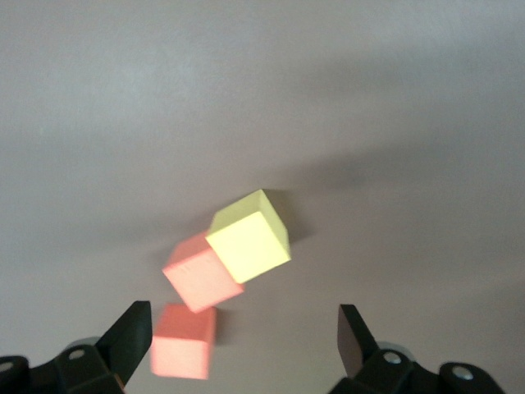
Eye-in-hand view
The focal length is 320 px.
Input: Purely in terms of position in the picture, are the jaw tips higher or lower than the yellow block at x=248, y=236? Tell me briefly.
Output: In the picture, the jaw tips appear lower than the yellow block at x=248, y=236.
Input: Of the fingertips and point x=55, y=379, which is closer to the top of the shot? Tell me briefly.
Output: The fingertips are nearer the top of the shot than point x=55, y=379.
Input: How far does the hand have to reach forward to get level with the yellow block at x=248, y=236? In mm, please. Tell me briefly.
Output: Still 140 millimetres.
